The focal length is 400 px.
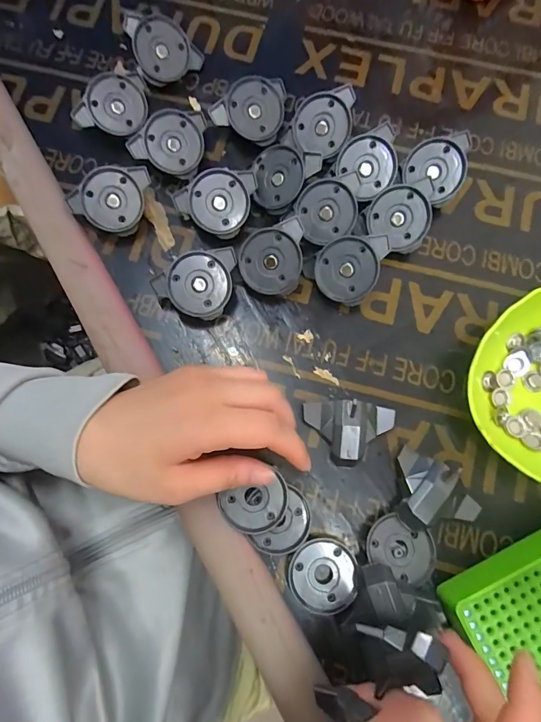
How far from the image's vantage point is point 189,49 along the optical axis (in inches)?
12.91

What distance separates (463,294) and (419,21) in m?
0.251

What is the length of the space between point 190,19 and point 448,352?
34.8 cm

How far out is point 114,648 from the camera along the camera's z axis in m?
0.264

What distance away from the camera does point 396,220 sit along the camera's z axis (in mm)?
286

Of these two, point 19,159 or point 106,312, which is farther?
point 19,159

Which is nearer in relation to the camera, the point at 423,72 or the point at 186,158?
the point at 186,158

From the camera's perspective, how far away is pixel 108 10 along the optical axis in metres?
0.350

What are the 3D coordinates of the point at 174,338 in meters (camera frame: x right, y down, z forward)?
(-0.068, -0.015, 0.280)

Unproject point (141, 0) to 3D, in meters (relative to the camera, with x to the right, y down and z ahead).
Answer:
(-0.111, -0.306, 0.354)

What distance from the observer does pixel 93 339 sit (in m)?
0.273

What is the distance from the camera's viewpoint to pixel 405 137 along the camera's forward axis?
323 millimetres

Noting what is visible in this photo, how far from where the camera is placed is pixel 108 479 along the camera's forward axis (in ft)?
0.665

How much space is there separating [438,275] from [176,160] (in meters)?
0.212

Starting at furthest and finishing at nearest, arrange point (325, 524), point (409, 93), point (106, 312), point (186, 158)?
point (409, 93)
point (186, 158)
point (106, 312)
point (325, 524)

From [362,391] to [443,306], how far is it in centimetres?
8.6

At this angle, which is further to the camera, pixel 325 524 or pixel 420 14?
pixel 420 14

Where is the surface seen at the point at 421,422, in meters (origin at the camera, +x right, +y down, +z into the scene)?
(0.102, 0.042, 0.266)

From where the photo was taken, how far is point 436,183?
0.960ft

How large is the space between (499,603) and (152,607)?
0.226 meters

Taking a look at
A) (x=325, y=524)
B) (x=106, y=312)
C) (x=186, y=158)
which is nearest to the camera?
(x=325, y=524)

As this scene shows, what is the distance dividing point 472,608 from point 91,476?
0.753 feet

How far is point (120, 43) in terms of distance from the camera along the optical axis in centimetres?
33.8
